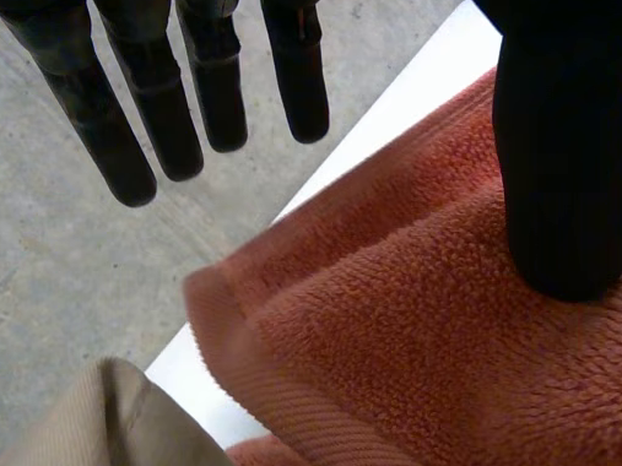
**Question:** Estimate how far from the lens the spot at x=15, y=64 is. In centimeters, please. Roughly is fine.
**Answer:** ~44 centimeters

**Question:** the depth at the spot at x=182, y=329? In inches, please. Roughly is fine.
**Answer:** ~18 inches

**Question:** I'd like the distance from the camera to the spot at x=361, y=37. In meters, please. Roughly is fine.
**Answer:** ~0.69 meters

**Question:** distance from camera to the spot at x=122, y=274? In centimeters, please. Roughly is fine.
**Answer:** ~45 centimeters

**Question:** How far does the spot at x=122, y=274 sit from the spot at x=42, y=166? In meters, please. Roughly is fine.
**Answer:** ~0.12 meters

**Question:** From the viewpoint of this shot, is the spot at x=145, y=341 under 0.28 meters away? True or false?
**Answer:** false

